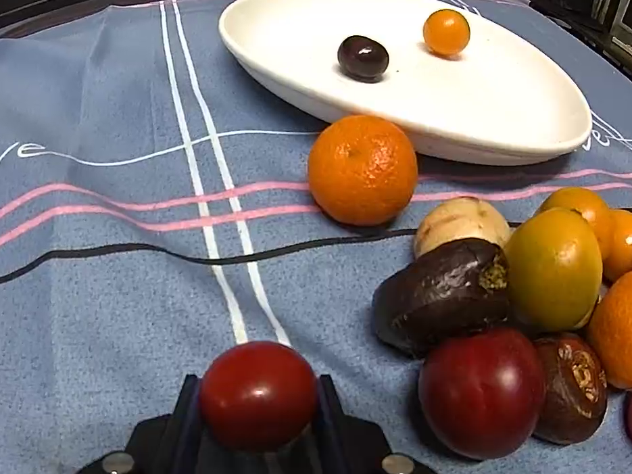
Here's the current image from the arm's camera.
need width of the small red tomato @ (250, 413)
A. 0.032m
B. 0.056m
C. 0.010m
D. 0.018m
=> A.
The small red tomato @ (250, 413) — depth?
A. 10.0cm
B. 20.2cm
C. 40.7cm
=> A.
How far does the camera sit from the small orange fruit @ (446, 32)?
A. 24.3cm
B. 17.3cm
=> A.
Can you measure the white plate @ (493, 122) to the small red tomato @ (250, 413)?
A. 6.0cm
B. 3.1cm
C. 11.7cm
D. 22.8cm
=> D.
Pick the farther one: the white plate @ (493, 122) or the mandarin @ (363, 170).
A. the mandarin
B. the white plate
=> B.
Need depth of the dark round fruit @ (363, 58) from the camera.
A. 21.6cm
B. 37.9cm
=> A.
